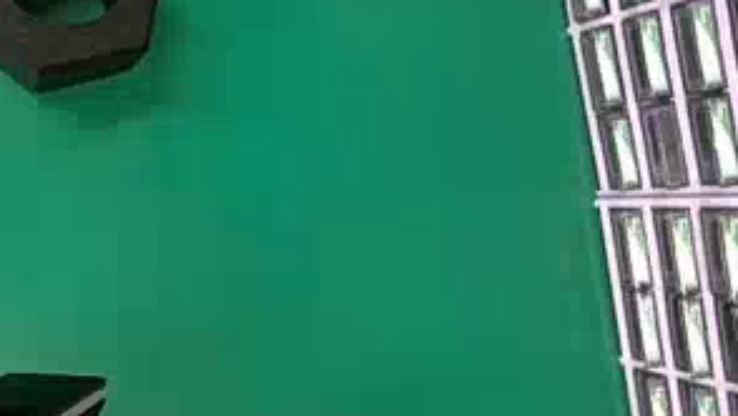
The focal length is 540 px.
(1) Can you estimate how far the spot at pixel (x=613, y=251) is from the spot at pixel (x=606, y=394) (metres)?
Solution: 0.140m
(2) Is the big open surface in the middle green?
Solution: Yes, it's green.
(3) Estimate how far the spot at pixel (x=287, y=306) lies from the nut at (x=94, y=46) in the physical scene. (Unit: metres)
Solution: 0.192m
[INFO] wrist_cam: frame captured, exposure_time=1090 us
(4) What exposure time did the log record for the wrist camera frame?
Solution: The log recorded an exposure time of 1090 us.
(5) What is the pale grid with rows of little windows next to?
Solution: It is next to the open green area, on its right side.
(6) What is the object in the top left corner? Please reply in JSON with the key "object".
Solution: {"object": "black hex nut"}
